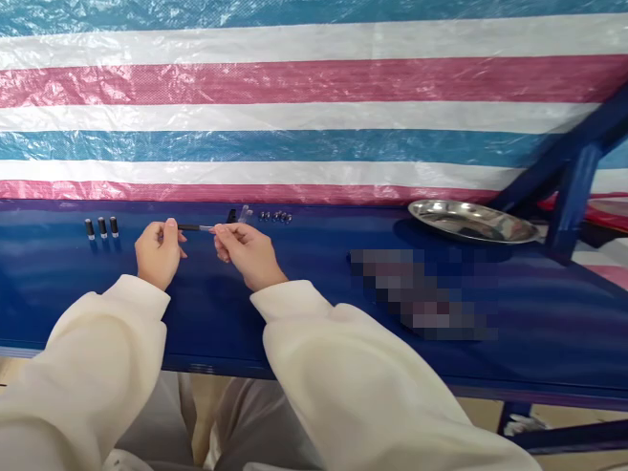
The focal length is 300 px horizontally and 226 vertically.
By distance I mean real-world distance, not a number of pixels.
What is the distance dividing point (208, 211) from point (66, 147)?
1.088 ft

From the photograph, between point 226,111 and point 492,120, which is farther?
point 492,120

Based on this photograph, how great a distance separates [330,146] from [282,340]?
0.448 meters

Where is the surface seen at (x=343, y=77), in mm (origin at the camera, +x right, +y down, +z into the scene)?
(43, -309, 529)

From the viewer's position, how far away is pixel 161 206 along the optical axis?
0.584 meters

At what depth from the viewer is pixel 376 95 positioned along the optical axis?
1.886 ft

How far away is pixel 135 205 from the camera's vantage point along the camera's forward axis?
564 millimetres

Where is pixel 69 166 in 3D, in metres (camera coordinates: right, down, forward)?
(-0.416, -0.177, 0.450)

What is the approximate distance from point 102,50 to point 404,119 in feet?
1.621

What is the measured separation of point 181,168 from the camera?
0.537 metres

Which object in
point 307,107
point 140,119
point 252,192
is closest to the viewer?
point 140,119

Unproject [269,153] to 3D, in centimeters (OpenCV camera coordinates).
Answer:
(-6.5, -19.7, 59.5)

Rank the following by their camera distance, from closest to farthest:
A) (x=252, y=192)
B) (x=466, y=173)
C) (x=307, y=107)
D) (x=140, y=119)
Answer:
(x=140, y=119) → (x=307, y=107) → (x=252, y=192) → (x=466, y=173)

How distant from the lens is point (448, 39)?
53.5cm

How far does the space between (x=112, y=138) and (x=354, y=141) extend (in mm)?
419

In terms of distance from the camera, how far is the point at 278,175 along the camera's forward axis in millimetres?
622

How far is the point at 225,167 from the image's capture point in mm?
567

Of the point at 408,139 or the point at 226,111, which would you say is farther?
the point at 408,139

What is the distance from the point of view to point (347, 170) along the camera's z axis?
2.203 ft

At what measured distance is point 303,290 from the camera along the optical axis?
1.269 ft

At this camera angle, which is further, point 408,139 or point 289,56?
point 408,139

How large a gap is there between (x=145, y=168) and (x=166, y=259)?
29.6 centimetres

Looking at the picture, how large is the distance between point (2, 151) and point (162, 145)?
31.6cm
